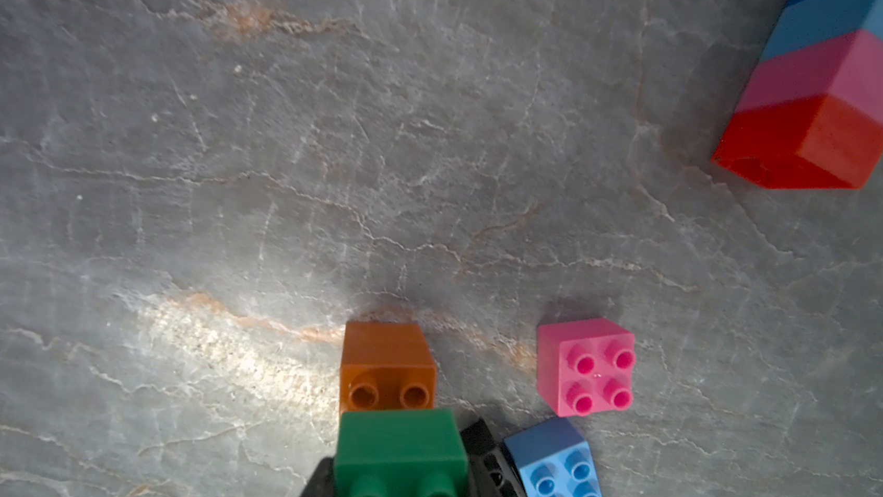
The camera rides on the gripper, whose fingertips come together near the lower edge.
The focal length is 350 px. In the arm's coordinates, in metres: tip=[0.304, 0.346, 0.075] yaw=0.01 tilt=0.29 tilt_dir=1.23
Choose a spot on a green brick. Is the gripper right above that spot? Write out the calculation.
Green brick: pixel (400, 465)
Spot straight below the gripper: (397, 481)
Error right in the picture: about 0.000 m
Error up in the picture: about 0.014 m
Picture right, in the arm's axes = (cos(yaw), sin(yaw)) = (cos(0.01), sin(0.01)) = (1.000, 0.010)
Picture up, in the arm's axes = (-sin(yaw), cos(yaw)) = (-0.010, 1.000)
Move = error right * picture right + error up * picture up = 0.000 * (1.000, 0.010) + 0.014 * (-0.010, 1.000) = (0.000, 0.014) m
Target = tip + move = (0.304, 0.346) + (0.000, 0.014) = (0.304, 0.360) m
Distance to move = sqrt(0.000^2 + 0.014^2) = 0.014 m
Lined up (within 0.02 m)? 0.014 < 0.02, so yes
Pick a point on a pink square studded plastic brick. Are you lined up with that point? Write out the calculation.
Pink square studded plastic brick: pixel (585, 349)
Spot straight below the gripper: (397, 481)
Error right in the picture: about 0.080 m
Error up in the picture: about 0.016 m
Picture right, in the arm's axes = (cos(yaw), sin(yaw)) = (cos(0.01), sin(0.01)) = (1.000, 0.010)
Picture up, in the arm's axes = (-sin(yaw), cos(yaw)) = (-0.010, 1.000)
Move = error right * picture right + error up * picture up = 0.080 * (1.000, 0.010) + 0.016 * (-0.010, 1.000) = (0.080, 0.017) m
Target = tip + move = (0.304, 0.346) + (0.080, 0.017) = (0.384, 0.363) m
Distance to move = sqrt(0.080^2 + 0.017^2) = 0.082 m
Lined up (within 0.02 m)? 0.082 >= 0.02, so no
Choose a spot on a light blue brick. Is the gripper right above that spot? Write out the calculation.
Light blue brick: pixel (550, 452)
Spot straight below the gripper: (397, 481)
Error right in the picture: about 0.073 m
Error up in the picture: about -0.029 m (measured in the arm's xy plane; from this camera angle, the point appears above the landing spot)
Picture right, in the arm's axes = (cos(yaw), sin(yaw)) = (cos(0.01), sin(0.01)) = (1.000, 0.010)
Picture up, in the arm's axes = (-sin(yaw), cos(yaw)) = (-0.010, 1.000)
Move = error right * picture right + error up * picture up = 0.073 * (1.000, 0.010) + (-0.029) * (-0.010, 1.000) = (0.073, -0.028) m
Target = tip + move = (0.304, 0.346) + (0.073, -0.028) = (0.377, 0.318) m
Distance to move = sqrt(0.073^2 + (-0.028)^2) = 0.078 m
Lined up (within 0.02 m)? 0.078 >= 0.02, so no
